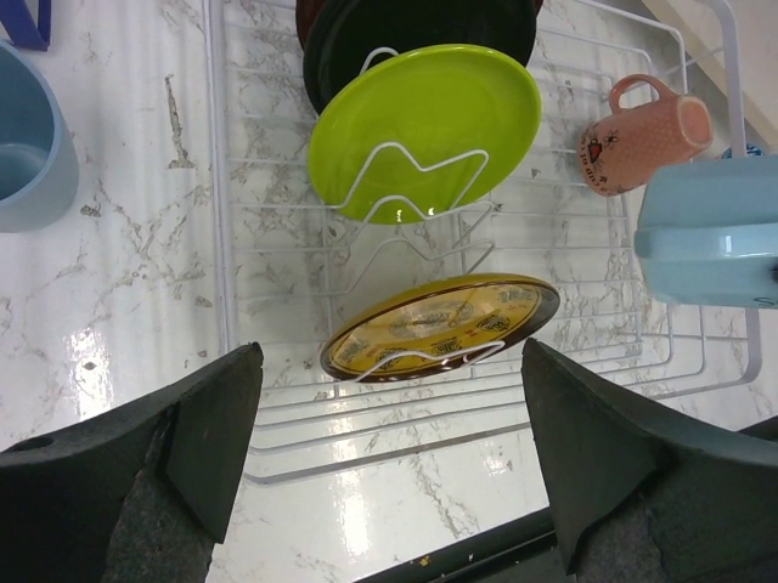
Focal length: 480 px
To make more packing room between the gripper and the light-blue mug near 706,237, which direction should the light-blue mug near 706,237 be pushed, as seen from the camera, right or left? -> Right
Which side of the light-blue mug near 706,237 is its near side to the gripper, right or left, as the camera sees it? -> Left
